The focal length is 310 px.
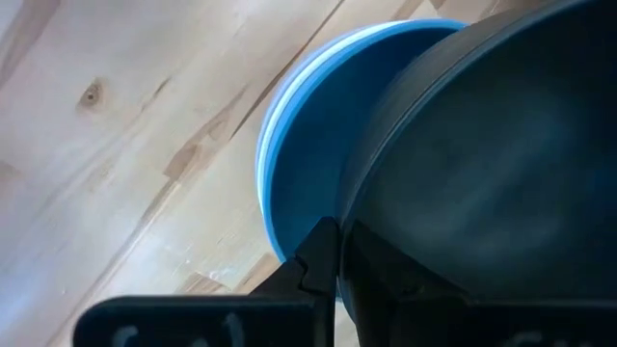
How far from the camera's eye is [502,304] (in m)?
0.034

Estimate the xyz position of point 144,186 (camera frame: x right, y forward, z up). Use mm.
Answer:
(-122, 227, -6)

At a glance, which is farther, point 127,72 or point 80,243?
point 80,243

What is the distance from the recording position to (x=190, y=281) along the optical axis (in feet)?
0.890

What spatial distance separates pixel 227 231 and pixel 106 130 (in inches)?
4.54

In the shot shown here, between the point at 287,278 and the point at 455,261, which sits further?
the point at 455,261

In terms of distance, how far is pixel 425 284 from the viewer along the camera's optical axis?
0.199 feet

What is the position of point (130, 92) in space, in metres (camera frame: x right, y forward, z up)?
(-0.116, 0.200, 0.055)

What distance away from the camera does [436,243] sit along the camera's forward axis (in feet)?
0.463

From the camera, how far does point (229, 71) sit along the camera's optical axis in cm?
21.2

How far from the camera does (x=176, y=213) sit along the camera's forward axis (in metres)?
0.242

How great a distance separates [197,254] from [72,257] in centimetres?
8.9

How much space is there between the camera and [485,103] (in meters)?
0.118

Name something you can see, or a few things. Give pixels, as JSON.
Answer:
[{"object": "blue bowl", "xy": [308, 155]}]

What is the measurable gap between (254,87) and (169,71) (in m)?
0.055

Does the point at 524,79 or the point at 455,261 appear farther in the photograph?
the point at 455,261

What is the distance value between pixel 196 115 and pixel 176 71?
3.0 centimetres

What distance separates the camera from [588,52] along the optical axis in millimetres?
106
